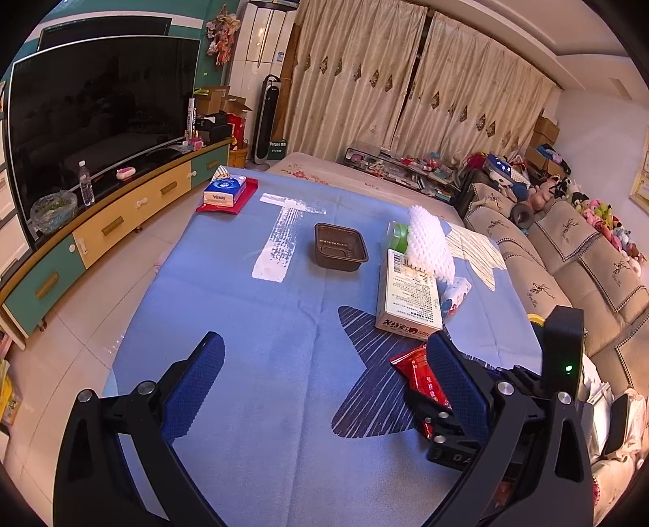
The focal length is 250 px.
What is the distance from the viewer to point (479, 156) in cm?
214.8

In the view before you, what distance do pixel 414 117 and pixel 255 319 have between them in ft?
9.608

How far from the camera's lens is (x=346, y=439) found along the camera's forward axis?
0.571 feet

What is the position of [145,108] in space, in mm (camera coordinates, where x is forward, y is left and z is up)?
(1080, 1173, 1054)

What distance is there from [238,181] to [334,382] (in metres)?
0.352

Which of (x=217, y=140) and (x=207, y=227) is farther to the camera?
(x=217, y=140)

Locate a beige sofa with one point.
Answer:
(575, 267)

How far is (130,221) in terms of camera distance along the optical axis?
1.121 metres

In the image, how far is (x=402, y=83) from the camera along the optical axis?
6.811 feet

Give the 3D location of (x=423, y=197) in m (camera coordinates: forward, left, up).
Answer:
(2.270, -0.997, 0.689)

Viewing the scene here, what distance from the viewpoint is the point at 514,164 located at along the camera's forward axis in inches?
78.63

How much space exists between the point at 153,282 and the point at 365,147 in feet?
9.087

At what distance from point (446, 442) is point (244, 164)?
2.535 m

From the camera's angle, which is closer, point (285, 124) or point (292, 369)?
point (292, 369)

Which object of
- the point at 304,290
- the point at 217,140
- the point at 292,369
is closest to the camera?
the point at 292,369

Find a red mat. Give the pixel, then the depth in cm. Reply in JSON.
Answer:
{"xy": [244, 199], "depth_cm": 40.4}

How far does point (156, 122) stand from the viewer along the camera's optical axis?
1.247 meters

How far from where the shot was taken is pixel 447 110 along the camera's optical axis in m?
2.138

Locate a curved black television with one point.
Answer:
(97, 110)

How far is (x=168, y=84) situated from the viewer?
3.749ft
